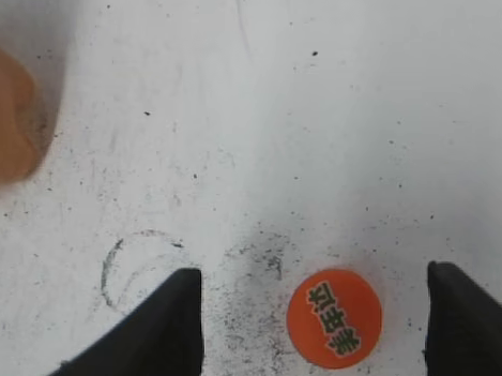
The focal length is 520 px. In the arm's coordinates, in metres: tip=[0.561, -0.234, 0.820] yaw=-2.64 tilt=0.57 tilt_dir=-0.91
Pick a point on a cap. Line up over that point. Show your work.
Cap: at (334, 319)
Where the gripper would land: (324, 301)
Error right in the image ≈ 0.002 m
Error up in the image ≈ -0.006 m
Image right, in the arm's axes = (cos(yaw), sin(yaw)) = (cos(-2.64), sin(-2.64)) = (-0.877, -0.481)
Image up, in the arm's axes = (-sin(yaw), cos(yaw)) = (0.481, -0.877)
Move = error right × image right + error up × image up = 0.002 × (-0.877, -0.481) + (-0.006) × (0.481, -0.877) = (-0.005, 0.004) m
Target = tip + move = (0.561, -0.234) + (-0.005, 0.004) = (0.556, -0.230) m
Length of the move = √((-0.005)² + 0.004²) = 0.006 m
Lined up already (within 0.02 m)? 0.006 < 0.02, so yes
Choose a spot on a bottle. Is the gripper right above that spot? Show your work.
Bottle: at (2, 123)
Where the gripper would land: (324, 301)
Error right in the image ≈ -0.093 m
Error up in the image ≈ 0.052 m
Image right, in the arm's axes = (cos(yaw), sin(yaw)) = (cos(-2.64), sin(-2.64)) = (-0.877, -0.481)
Image up, in the arm's axes = (-sin(yaw), cos(yaw)) = (0.481, -0.877)
Move = error right × image right + error up × image up = -0.093 × (-0.877, -0.481) + 0.052 × (0.481, -0.877) = (0.107, -0.001) m
Target = tip + move = (0.561, -0.234) + (0.107, -0.001) = (0.668, -0.235) m
Length of the move = √(0.107² + (-0.001)²) = 0.107 m
Lined up (within 0.02 m)? 0.107 ≥ 0.02, so no
